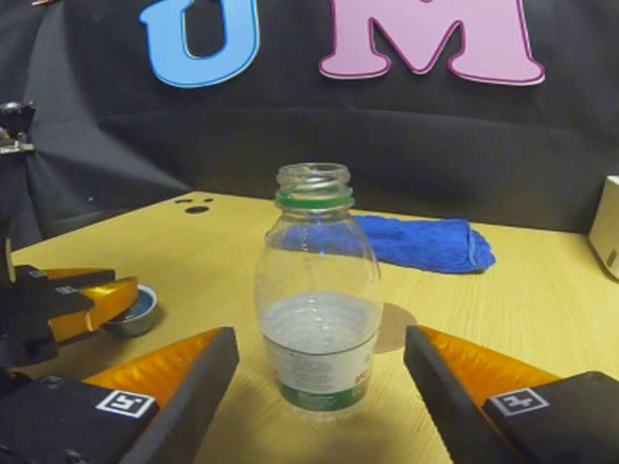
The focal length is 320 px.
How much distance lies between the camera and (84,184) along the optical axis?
0.658m

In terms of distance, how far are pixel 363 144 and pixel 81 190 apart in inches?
27.83

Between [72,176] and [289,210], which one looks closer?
[289,210]

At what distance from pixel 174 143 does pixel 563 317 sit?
84.5 cm

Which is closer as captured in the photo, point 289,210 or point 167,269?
point 289,210

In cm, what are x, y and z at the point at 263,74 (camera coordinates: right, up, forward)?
(-9.3, 34.8, 55.1)

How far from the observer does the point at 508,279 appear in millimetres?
398

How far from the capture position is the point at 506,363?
95mm

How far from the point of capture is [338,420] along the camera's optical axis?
0.697 ft

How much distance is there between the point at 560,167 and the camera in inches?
17.34

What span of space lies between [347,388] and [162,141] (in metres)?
0.720

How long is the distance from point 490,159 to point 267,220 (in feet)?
1.473

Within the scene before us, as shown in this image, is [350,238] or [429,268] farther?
[429,268]

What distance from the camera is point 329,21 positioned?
44.1cm

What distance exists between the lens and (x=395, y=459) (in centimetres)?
16.7

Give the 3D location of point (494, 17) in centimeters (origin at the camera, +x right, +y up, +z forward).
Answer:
(29.8, 39.8, 32.2)

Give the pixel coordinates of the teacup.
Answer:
(139, 313)

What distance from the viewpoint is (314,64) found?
1.666ft

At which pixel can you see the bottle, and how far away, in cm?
(319, 288), 15.1 cm
